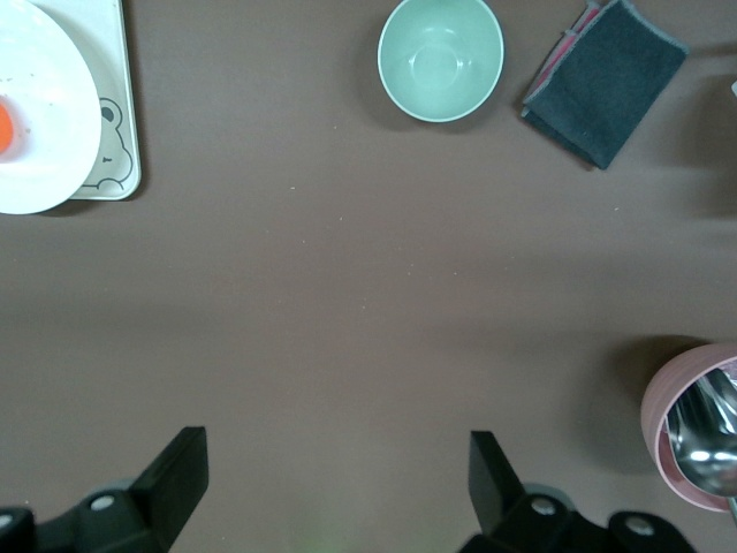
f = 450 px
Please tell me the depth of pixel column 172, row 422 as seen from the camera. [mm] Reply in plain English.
In camera coordinates, pixel column 172, row 422 has a depth of 601 mm.

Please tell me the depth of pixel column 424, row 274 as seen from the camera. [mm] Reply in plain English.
In camera coordinates, pixel column 424, row 274 has a depth of 537 mm.

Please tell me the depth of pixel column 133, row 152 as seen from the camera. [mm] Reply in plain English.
In camera coordinates, pixel column 133, row 152 has a depth of 508 mm.

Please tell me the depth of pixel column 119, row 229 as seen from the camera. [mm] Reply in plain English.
In camera coordinates, pixel column 119, row 229 has a depth of 536 mm.

